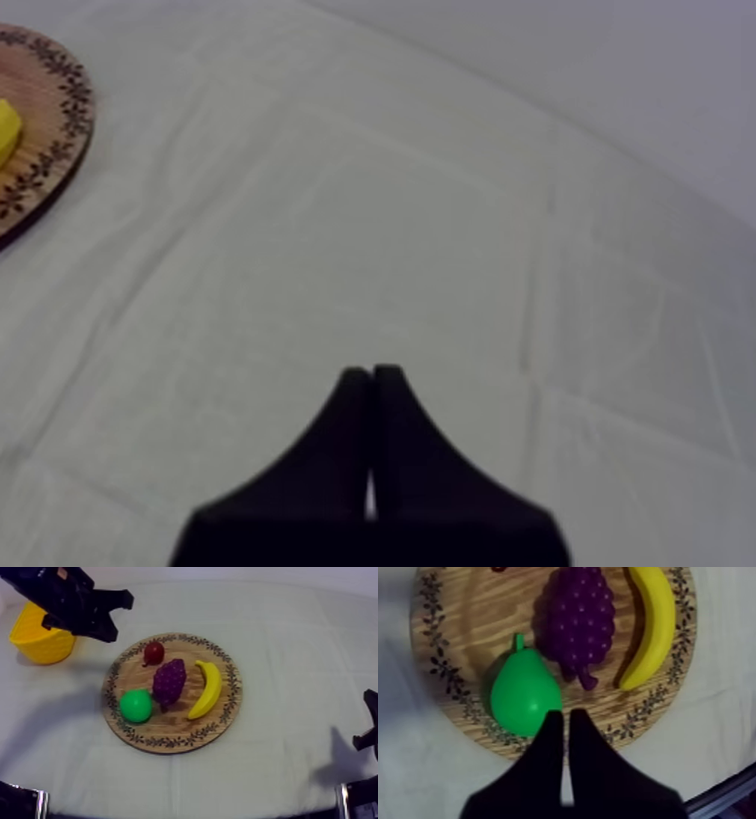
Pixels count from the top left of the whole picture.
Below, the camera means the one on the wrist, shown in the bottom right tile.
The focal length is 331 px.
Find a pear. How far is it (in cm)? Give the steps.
Position in the image: (522, 689)
Endpoints: (492, 712), (547, 666)
Apparent size = √((547 − 492)² + (712 − 666)²) = 72 px
Actual size ≈ 6.7 cm
Depth = focal length × actual size / apparent size = 331 × 6.7 / 72 = 30.8 cm
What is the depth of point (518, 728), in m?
0.301
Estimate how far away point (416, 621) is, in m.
0.298
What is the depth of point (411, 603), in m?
0.305
